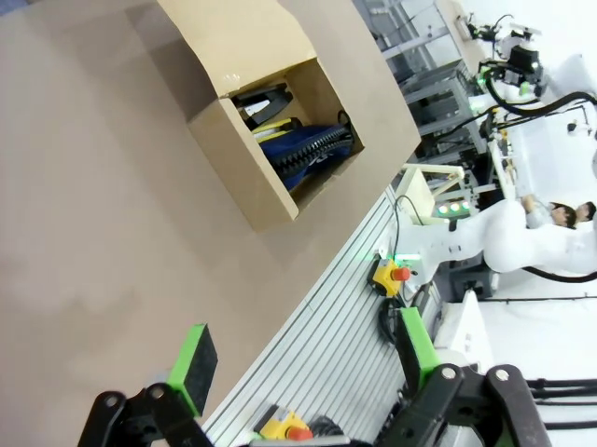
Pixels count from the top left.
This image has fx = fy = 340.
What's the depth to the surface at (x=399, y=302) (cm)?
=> About 95.9 cm.
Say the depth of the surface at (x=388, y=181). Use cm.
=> About 79.4 cm.
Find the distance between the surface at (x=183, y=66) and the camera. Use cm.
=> About 43.4 cm.
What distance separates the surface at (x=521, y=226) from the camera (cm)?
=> About 75.7 cm.
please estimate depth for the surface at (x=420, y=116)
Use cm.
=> About 269.0 cm.
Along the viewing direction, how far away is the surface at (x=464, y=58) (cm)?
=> About 183.5 cm.
